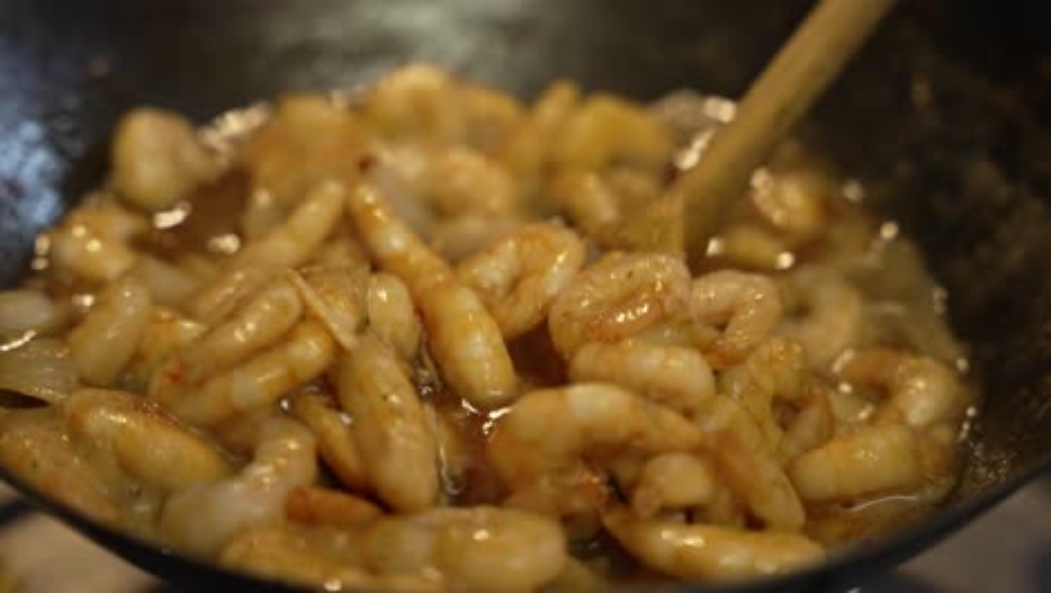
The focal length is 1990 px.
So how far away from us is the curled shrimp at (x=439, y=306) in this picture?
Options: 448 millimeters | 233 millimeters
Answer: 448 millimeters
600 millimeters: is point (x=167, y=391) farther than that from the camera?
Options: Yes | No
Answer: No
How far away from the viewer does point (x=209, y=160) sit?
Options: 255 millimeters | 823 millimeters | 376 millimeters | 556 millimeters
Answer: 556 millimeters
From the camera, how far is point (x=858, y=93)?
Options: 568 millimeters | 915 millimeters
Answer: 568 millimeters
What depth does the camera see point (x=854, y=484) at?
Options: 436 millimeters | 3942 millimeters | 909 millimeters | 1893 millimeters
Answer: 436 millimeters
